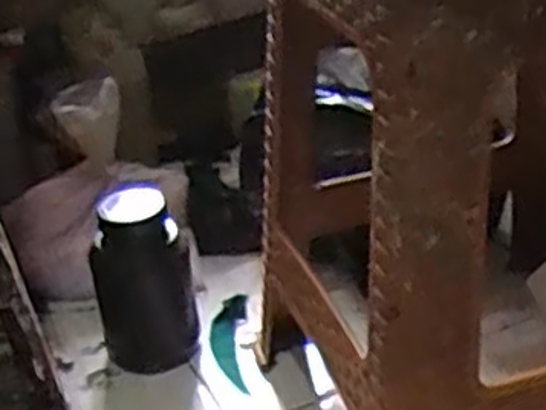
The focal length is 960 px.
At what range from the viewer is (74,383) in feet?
3.179

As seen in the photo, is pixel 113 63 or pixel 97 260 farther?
pixel 113 63

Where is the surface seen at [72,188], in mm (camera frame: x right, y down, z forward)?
(-234, -19, 1124)

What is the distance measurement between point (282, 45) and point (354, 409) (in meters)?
0.290

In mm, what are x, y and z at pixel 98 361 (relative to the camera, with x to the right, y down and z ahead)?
(-180, 162, 996)

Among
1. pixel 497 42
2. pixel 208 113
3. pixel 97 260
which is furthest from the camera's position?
pixel 208 113

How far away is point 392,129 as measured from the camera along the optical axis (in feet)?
1.893

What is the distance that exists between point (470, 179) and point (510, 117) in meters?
0.399

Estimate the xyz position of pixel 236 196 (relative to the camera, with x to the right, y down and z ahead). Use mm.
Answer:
(-46, -11, 1195)

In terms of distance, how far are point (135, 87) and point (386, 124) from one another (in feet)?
2.526

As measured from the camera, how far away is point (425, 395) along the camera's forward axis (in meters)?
0.635

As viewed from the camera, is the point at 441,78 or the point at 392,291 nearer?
the point at 441,78

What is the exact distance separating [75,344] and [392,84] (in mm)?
566

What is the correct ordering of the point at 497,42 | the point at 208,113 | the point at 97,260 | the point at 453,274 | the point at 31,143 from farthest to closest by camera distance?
the point at 208,113 → the point at 31,143 → the point at 97,260 → the point at 453,274 → the point at 497,42

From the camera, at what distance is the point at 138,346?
98.3cm

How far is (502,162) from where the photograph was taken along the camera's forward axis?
3.181ft

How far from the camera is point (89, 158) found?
121.1cm

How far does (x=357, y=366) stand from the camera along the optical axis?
2.283 ft

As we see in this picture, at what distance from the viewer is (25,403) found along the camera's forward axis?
0.781 m

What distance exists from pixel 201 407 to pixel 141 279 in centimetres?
13.7

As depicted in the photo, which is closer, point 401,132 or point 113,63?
point 401,132

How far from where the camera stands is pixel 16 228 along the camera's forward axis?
112.4 cm

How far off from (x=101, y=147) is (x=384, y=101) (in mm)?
683
